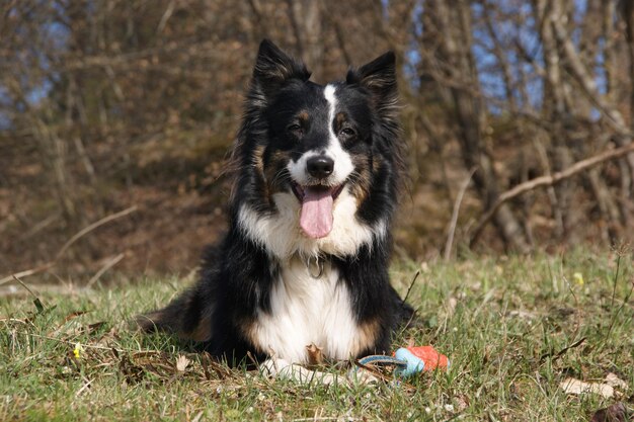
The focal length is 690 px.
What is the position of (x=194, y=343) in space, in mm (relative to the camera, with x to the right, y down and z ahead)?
(-722, 785, 4102)

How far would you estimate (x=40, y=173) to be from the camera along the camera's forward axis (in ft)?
41.5

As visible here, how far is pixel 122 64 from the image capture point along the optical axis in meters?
11.7

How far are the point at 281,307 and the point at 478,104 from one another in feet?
24.6

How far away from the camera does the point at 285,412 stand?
307cm

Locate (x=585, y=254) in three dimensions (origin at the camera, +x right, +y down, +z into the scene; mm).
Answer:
(2475, 401, 6383)

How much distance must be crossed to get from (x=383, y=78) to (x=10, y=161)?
1001 centimetres

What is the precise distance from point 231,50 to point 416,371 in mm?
9274

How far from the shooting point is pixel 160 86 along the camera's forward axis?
1363 centimetres

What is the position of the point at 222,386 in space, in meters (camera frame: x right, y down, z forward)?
(-0.45, 0.84, 3.31)

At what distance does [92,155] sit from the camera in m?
13.6

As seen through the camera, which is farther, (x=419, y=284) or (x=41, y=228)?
(x=41, y=228)

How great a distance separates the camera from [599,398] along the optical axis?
3330 mm

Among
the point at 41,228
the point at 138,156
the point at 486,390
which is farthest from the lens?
the point at 138,156

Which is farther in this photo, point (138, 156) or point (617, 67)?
point (138, 156)

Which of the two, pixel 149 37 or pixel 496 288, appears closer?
pixel 496 288

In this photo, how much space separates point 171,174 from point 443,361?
1195 centimetres

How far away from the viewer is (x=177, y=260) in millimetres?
12789

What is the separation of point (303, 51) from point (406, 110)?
1.81m

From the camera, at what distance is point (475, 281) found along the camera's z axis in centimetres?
568

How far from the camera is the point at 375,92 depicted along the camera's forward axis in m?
4.20

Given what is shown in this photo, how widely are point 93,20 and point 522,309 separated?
9.48 meters

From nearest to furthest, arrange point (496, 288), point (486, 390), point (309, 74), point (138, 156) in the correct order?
point (486, 390), point (309, 74), point (496, 288), point (138, 156)
